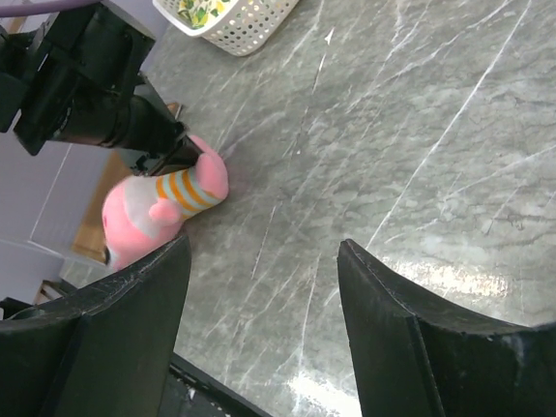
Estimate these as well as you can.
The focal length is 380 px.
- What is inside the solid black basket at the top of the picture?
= The basket is white and perforated, not solid black; something yellow and green is in it.
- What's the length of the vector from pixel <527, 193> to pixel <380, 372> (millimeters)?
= 240
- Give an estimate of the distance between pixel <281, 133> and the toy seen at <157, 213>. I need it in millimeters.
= 178
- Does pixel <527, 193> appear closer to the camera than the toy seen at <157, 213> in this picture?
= Yes
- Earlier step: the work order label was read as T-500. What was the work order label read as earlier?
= T-500
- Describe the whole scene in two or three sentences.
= A grey, marble-patterned surface with pale veins fills most of the view, with two dark gripper fingers at the bottom. On the left, a black robotic gripper is at a pink plush toy with a striped band. Part of a white perforated basket shows at the top.
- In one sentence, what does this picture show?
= It shows a wrist-camera view of a marble-patterned surface with a pink plush toy at a black gripper on the left and part of a white basket at the top.
